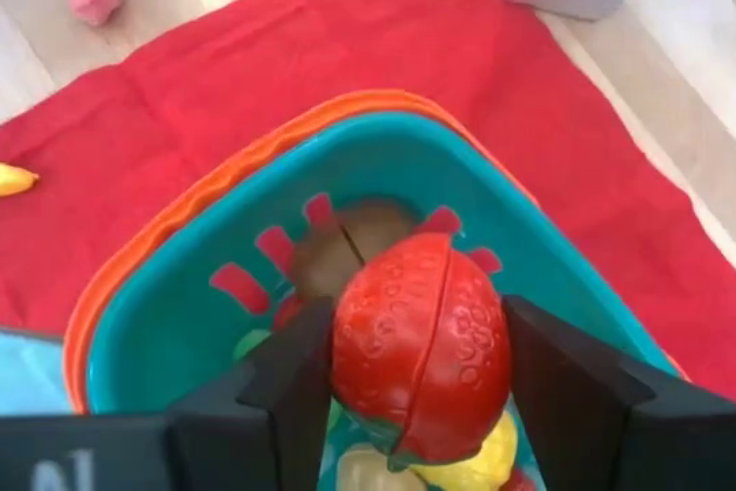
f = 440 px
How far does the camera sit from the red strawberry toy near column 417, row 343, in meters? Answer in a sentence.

In this image, the depth of the red strawberry toy near column 417, row 343 is roughly 0.082 meters.

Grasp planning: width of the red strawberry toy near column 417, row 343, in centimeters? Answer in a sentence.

The span of the red strawberry toy near column 417, row 343 from edge to edge is 4.1 centimeters.

